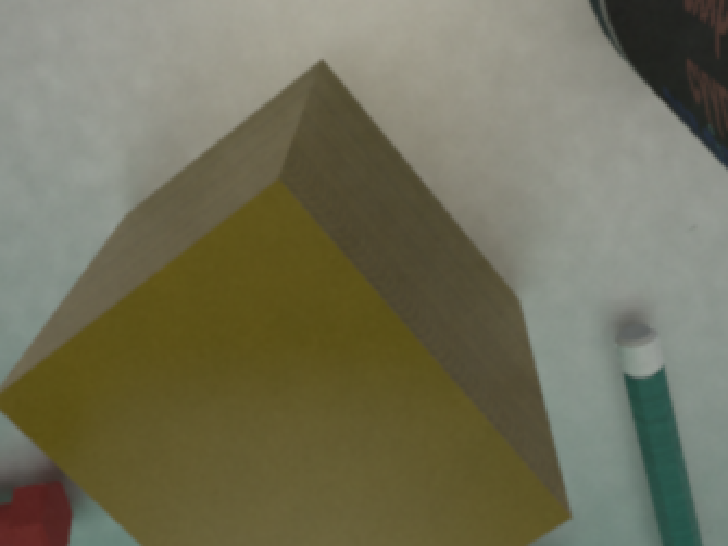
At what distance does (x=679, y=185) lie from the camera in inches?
7.87

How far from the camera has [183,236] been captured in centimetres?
14.0

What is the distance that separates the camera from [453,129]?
0.646ft

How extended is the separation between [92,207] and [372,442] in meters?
0.092

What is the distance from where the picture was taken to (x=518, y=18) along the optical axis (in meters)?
0.188

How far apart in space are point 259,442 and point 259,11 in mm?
86

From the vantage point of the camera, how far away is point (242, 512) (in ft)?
0.482

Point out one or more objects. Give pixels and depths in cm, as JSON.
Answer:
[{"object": "block", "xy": [298, 381], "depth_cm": 13.8}, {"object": "pencil", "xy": [666, 470], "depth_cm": 21.7}]

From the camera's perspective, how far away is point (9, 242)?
0.210m

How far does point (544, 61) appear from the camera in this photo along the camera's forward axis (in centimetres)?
19.1

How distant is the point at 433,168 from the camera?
200 mm

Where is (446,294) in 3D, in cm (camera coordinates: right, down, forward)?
(1.3, 0.3, 16.2)

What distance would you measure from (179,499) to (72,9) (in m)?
0.096

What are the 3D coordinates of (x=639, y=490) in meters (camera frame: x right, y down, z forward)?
(0.061, 0.048, 0.228)
